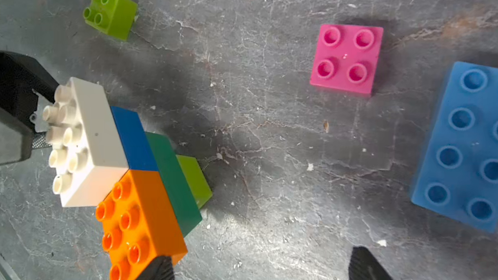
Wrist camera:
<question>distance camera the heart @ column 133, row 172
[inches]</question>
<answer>5.6 in, roughly.</answer>
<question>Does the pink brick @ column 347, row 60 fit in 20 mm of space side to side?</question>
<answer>No.</answer>
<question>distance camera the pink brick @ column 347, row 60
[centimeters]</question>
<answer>It's about 14.3 cm away.</answer>
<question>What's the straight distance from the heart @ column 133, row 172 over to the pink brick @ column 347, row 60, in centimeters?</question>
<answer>Looks like 12.3 cm.</answer>
